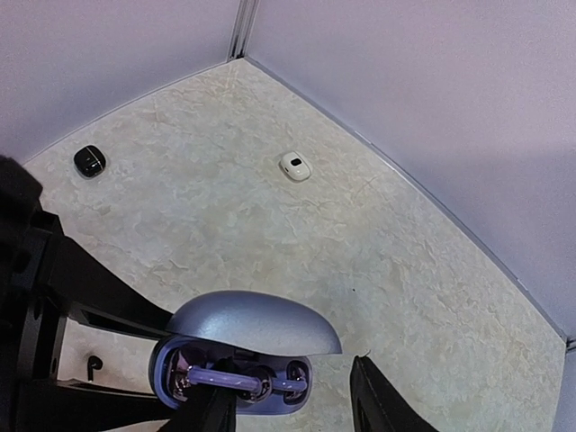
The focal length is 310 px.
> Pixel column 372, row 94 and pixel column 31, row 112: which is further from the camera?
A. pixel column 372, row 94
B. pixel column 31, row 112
A
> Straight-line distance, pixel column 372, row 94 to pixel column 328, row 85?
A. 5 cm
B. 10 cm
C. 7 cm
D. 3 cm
B
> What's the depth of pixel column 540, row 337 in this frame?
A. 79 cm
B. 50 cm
B
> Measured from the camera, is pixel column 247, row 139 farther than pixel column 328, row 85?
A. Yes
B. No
B
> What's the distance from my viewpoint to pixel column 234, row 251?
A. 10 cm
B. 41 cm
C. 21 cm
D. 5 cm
B
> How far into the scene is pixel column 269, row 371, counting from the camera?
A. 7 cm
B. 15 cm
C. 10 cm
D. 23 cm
C
